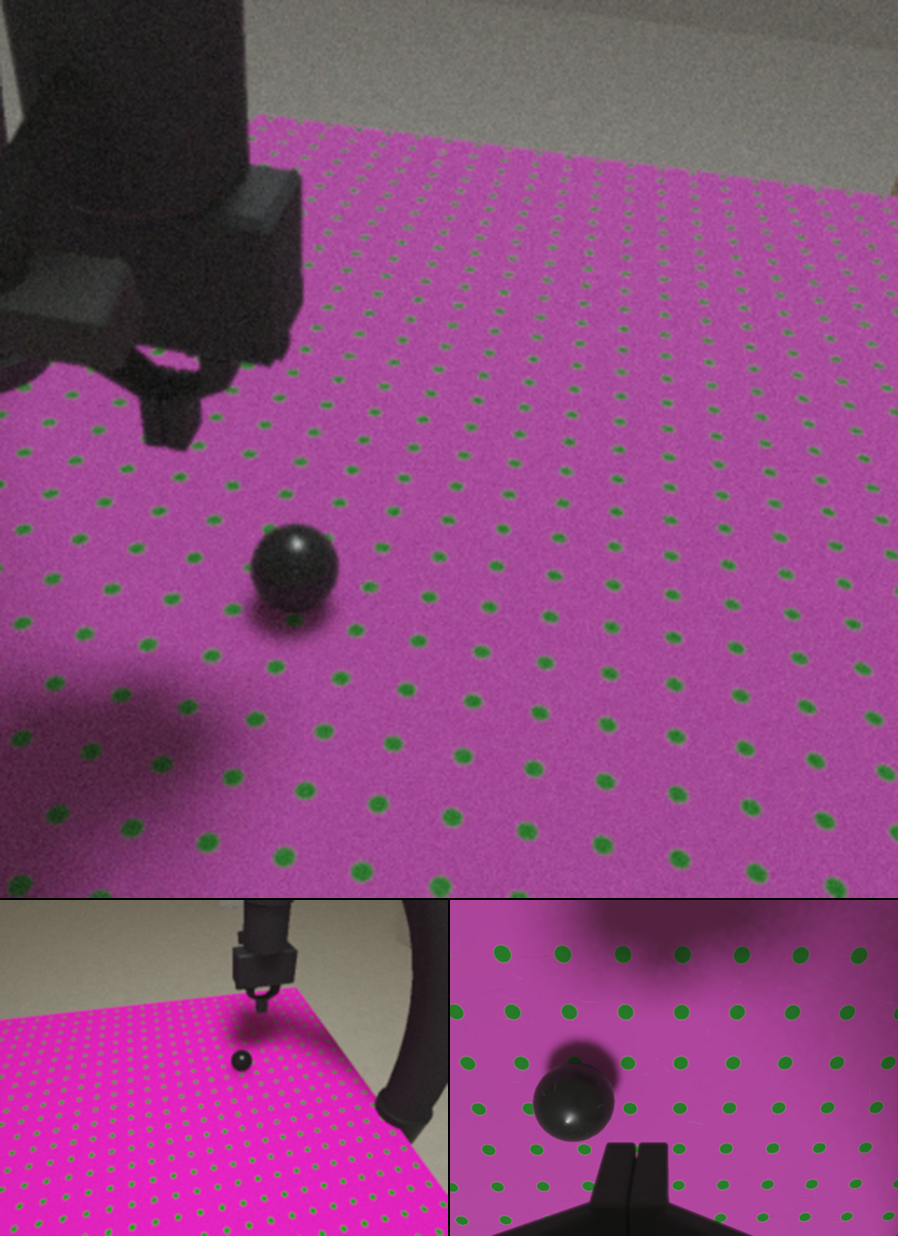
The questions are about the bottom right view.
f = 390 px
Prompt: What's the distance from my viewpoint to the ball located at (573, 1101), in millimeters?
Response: From where the picture was taken, the ball located at (573, 1101) is about 187 mm away.

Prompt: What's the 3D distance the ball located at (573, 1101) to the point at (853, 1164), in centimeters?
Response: Between the ball located at (573, 1101) and the point at (853, 1164), the distance is 18.9 cm.

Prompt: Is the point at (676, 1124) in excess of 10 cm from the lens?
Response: Yes.

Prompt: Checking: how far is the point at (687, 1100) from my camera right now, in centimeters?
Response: The camera is separated from the point at (687, 1100) by 23.4 cm.

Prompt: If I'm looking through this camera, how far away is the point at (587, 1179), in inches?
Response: From the viewpoint of this photo, the point at (587, 1179) is 10.2 in away.

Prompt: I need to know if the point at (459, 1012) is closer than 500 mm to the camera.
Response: Yes.

